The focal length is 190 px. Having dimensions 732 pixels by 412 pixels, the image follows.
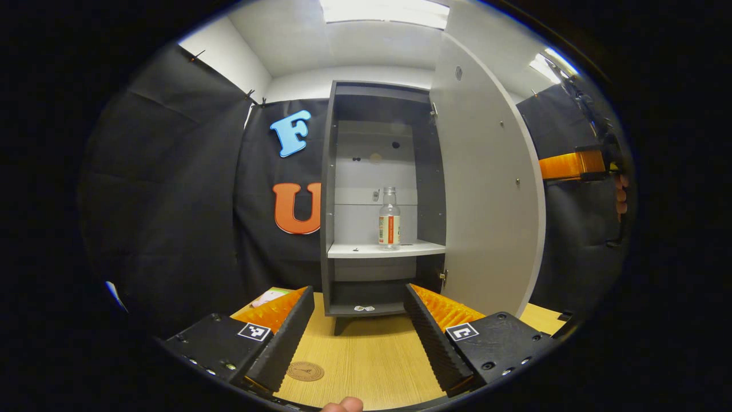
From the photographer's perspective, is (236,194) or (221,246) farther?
(236,194)

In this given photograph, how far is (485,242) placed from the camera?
1.069 ft

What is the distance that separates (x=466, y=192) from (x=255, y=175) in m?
0.986

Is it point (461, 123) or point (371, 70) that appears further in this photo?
point (371, 70)

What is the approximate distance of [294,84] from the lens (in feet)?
4.517

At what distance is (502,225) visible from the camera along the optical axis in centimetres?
28.0

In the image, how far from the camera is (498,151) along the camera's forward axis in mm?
283

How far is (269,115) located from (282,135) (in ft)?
0.785

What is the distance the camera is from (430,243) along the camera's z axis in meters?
0.575

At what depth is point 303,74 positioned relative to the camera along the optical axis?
54.56 inches

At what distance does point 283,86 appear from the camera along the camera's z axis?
137.5cm

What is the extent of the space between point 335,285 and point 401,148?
699mm

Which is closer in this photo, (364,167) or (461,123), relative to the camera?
(461,123)

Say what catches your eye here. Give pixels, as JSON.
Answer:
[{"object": "grey cabinet", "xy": [329, 200]}, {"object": "clear bottle", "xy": [388, 220]}, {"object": "round brown coaster", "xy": [304, 371]}, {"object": "wooden tabletop", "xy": [372, 360]}]

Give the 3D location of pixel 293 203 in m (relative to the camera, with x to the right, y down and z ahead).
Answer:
(-0.361, -0.020, 0.883)

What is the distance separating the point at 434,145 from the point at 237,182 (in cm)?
97.0

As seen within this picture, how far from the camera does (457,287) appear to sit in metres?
0.393

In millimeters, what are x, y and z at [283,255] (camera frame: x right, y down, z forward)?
(-417, 283, 844)
